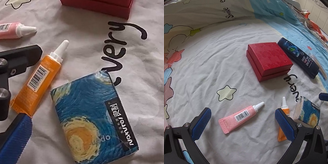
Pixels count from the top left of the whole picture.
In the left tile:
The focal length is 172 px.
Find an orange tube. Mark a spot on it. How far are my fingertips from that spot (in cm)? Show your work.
Where the fingertips would meet: pixel (99, 115), depth ≈ 12.9 cm
Orange tube: pixel (41, 78), depth ≈ 13.4 cm
Forward = object depth - fingertip depth = 13.4 - 12.9 = 0.5 cm
Right of the fingertips ≈ -4.6 cm
Down from the fingertips ≈ -2.8 cm
Total distance = √(forward² + right² + down²) = √(0.5² + (-4.6)² + (-2.8)²) = 5.4 cm
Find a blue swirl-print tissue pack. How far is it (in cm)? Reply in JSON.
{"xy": [95, 123], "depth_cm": 10.9}
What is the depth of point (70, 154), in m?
0.126
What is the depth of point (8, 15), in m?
0.171
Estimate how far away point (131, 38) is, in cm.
15.0
